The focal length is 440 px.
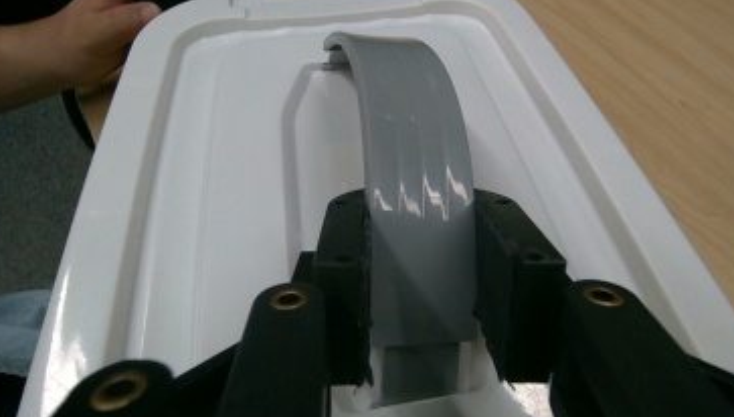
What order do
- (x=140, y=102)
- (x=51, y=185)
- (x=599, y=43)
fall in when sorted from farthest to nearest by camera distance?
(x=51, y=185) > (x=599, y=43) > (x=140, y=102)

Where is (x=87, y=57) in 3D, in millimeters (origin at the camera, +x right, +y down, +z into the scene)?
(-206, -112, 327)

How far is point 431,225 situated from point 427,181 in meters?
0.012

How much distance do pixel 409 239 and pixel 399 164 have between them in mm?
20

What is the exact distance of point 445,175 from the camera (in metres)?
0.110

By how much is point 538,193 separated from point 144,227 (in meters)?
0.181

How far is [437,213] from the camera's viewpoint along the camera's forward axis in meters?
0.104

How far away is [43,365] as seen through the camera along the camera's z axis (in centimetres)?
14.5

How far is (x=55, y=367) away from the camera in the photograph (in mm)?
144

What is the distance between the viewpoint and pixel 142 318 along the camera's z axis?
0.176m

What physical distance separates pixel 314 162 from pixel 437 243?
12.7 centimetres

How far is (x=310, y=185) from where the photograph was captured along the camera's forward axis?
0.695 ft

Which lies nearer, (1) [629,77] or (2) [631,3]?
(1) [629,77]

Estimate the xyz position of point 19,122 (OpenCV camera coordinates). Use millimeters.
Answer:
(-979, -243, 1256)

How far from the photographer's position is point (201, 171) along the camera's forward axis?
0.217 metres

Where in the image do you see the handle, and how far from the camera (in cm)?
(409, 142), 11.5 cm

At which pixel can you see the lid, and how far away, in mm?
[205, 154], 222 mm

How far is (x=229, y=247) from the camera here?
19.7 centimetres

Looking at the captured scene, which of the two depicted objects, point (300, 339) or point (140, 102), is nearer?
point (300, 339)
